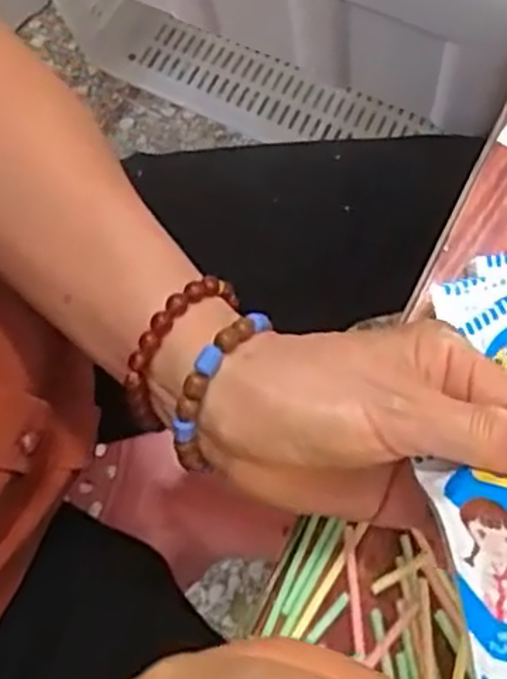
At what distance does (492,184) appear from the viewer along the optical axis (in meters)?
0.391

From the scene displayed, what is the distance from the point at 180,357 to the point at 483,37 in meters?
0.322

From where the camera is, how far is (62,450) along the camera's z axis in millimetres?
441

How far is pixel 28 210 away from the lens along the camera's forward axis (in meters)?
0.323

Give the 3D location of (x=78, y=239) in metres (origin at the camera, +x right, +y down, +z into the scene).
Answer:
(-0.067, -0.040, 0.319)

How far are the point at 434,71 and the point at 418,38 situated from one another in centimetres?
3.7

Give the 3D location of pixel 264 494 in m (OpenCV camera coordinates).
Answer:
(0.006, 0.053, 0.306)

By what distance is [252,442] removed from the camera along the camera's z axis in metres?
0.285

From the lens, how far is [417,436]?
0.271 meters

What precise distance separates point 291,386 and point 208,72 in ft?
3.074

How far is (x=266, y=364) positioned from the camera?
288 millimetres

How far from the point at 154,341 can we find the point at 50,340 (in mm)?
146

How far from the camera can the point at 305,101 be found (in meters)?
1.102

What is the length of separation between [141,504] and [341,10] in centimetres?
35.8

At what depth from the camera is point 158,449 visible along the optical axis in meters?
0.581

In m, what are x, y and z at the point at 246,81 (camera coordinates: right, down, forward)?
(-0.015, -0.370, 1.115)

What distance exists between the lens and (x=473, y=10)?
1.502 ft
